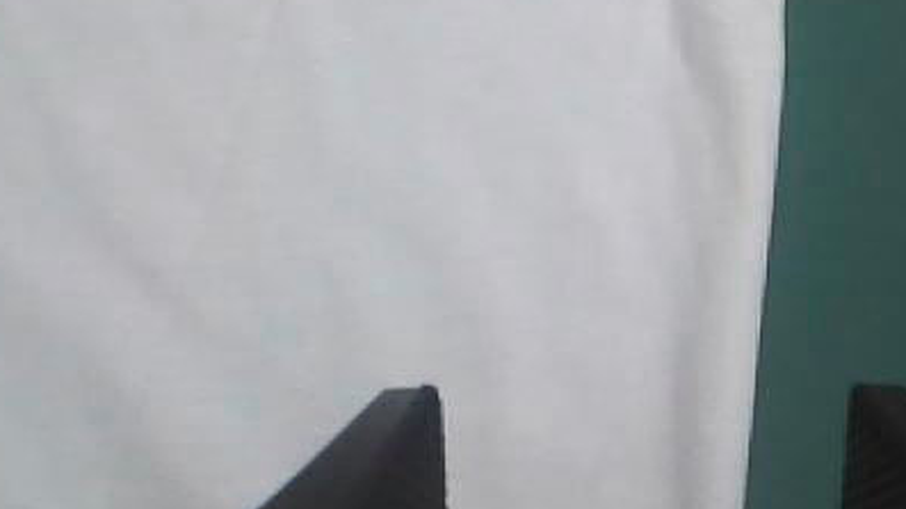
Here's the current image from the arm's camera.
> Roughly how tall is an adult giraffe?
About 4.5 to 5.5 metres
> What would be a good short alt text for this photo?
White cloth spread on a green surface beneath a dark gripper.
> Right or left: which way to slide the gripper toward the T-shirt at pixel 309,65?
Left
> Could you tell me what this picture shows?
A piece of white fabric with soft wrinkles lies on a green surface, with two dark gripper fingers showing at the bottom of the view.
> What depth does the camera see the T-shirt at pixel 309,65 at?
33.4cm
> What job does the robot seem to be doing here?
Probably handling or folding cloth
